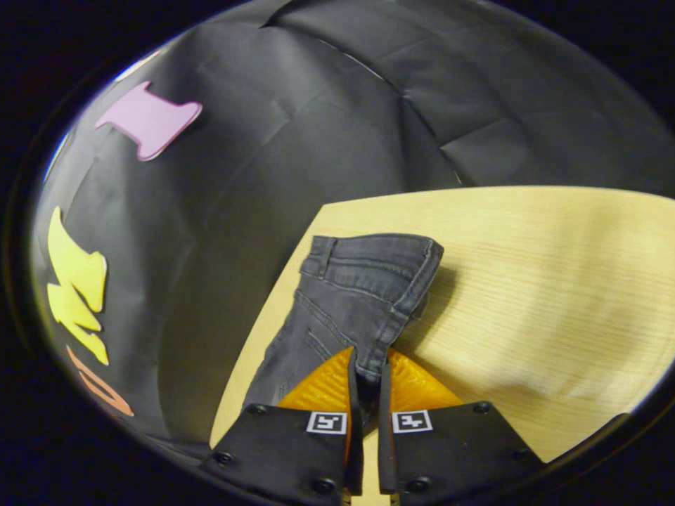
Of the spot at (519, 286) and the spot at (498, 131), which lies nearer to the camera? Reply in plain English.
=> The nearer to the camera, of the spot at (519, 286) and the spot at (498, 131), is the spot at (519, 286).
What distance separates the pale wooden desk at (548, 295) from the camera, in centimeters? Reply in plain English.
=> The camera sees the pale wooden desk at (548, 295) at a depth of 7.8 cm.
What depth would a depth sensor at the camera report for the spot at (441, 343), in centimeters? Reply in plain English.
=> From the lens, the spot at (441, 343) is about 12.0 cm away.
How far is the spot at (463, 275) from me, looking through this camera, in centimeters? Reply in plain English.
=> From the viewpoint of this photo, the spot at (463, 275) is 13.4 cm away.
Could you figure out which of the spot at (529, 375) and the spot at (261, 208) is farther away? Reply in plain English.
=> Of the spot at (529, 375) and the spot at (261, 208), the more remote from the camera is the spot at (261, 208).
Find the depth of the spot at (379, 129). [centimeters] Reply in plain English.
=> The spot at (379, 129) has a depth from the camera of 44.4 cm.
